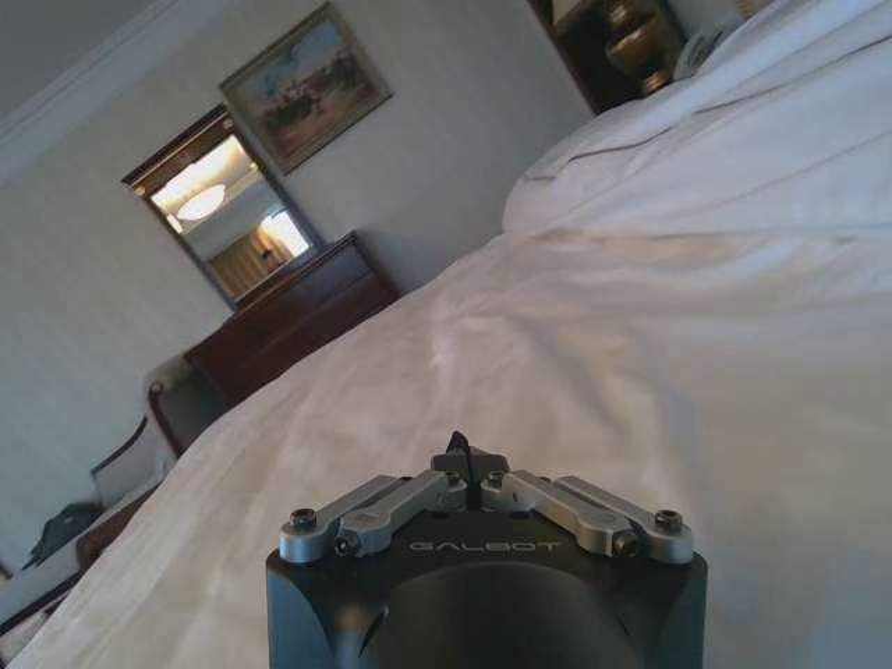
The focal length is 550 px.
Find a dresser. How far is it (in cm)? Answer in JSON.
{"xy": [339, 289], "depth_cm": 278.8}
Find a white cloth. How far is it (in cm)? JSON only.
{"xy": [704, 372], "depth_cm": 33.1}
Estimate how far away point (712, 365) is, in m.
0.333
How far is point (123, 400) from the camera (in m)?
3.244
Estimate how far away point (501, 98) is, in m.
3.043
